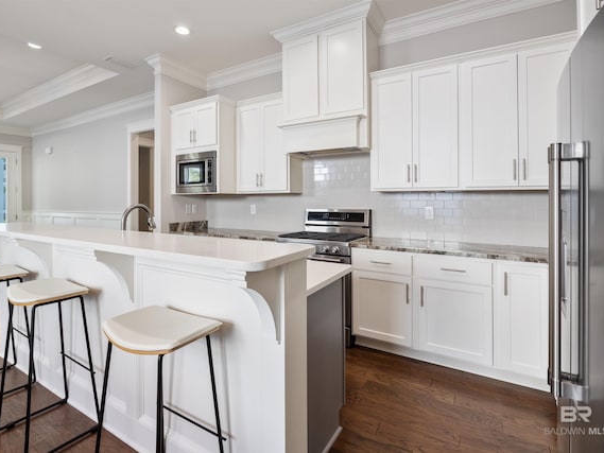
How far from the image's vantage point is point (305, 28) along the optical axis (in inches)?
118

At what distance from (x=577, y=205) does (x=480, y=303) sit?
1.67m

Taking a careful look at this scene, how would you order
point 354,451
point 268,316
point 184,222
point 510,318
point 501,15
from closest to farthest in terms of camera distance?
point 268,316 < point 354,451 < point 510,318 < point 501,15 < point 184,222

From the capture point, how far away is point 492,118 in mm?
2455

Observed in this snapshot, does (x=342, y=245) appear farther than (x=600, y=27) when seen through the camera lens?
Yes

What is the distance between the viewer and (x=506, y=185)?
2.44m

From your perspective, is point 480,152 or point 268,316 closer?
point 268,316

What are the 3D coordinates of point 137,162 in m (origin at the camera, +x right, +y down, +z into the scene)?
(-2.48, -0.96, 5.02)

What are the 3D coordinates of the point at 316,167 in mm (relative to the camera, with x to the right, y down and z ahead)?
(153, -625, 3569)

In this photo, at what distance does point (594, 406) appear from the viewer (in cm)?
77

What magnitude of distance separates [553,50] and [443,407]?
7.81 ft

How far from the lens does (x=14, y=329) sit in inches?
89.7

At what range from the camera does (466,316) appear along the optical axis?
2.40 metres

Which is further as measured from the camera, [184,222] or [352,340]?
[184,222]

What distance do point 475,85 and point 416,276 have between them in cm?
145

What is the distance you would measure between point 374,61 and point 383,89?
0.37 meters

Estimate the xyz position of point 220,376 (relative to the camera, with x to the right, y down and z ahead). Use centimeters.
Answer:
(-33, 61, 136)

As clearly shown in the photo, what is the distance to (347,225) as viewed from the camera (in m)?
3.34

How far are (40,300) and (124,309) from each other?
38 cm

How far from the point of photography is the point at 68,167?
5.97 m

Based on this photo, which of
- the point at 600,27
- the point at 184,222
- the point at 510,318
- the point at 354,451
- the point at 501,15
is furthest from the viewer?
the point at 184,222

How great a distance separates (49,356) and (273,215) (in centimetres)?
238

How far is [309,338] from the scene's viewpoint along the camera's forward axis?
144 centimetres
